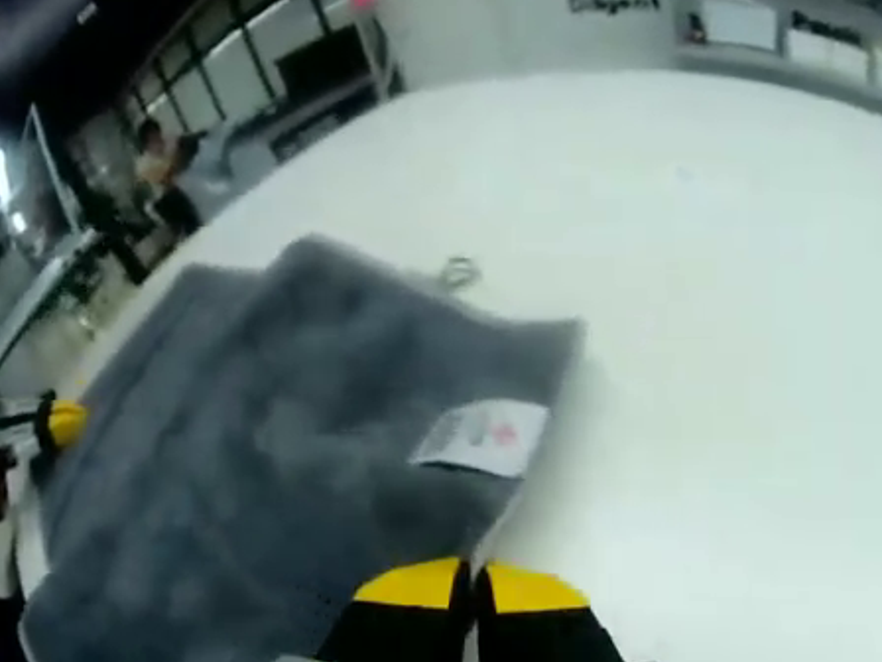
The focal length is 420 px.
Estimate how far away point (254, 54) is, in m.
2.762
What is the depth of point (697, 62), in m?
1.299
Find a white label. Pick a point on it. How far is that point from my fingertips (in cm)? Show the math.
Where the fingertips would meet: at (494, 541), depth: about 12.8 cm
White label: at (493, 436), depth: about 14.5 cm
Forward = object depth - fingertip depth = 14.5 - 12.8 = 1.7 cm
Right of the fingertips: about 0.0 cm
Down from the fingertips: about -3.3 cm
Distance = sqrt(forward^2 + right^2 + down^2) = sqrt(1.7^2 + 0.0^2 + (-3.3)^2) = 3.7 cm
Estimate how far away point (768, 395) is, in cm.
15.1
